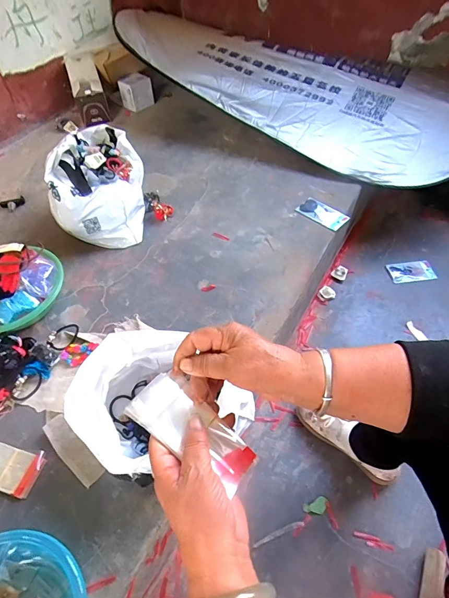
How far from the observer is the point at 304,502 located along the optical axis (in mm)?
725

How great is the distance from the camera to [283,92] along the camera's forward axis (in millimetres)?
1305

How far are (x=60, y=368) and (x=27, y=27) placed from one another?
128.2 cm

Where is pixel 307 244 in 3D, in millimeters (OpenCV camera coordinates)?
(221, -143, 927)

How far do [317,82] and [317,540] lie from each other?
1472mm

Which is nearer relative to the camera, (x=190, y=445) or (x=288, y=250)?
(x=190, y=445)

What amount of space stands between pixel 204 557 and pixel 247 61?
5.317 ft

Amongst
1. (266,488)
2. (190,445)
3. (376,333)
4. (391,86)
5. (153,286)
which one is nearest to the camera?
(190,445)

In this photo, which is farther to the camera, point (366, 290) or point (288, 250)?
point (366, 290)

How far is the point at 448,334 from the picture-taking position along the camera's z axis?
0.960 metres

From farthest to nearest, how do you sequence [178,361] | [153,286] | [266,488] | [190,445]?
[153,286] → [266,488] → [178,361] → [190,445]

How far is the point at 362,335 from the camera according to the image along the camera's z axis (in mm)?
970

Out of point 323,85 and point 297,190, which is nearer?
point 297,190

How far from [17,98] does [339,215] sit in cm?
123.9

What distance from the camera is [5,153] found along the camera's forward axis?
50.24 inches

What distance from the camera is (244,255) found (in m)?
0.906

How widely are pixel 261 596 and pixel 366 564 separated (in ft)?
1.811

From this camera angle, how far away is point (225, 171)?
3.770 ft

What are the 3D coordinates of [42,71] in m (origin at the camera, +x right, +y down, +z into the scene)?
(-0.691, -0.865, 1.327)

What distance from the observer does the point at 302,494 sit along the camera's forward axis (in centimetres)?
73.5

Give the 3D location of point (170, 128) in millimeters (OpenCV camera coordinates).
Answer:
(-210, -670, 1370)

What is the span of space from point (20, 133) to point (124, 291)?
3.125 ft

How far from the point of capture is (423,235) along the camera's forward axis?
1187mm
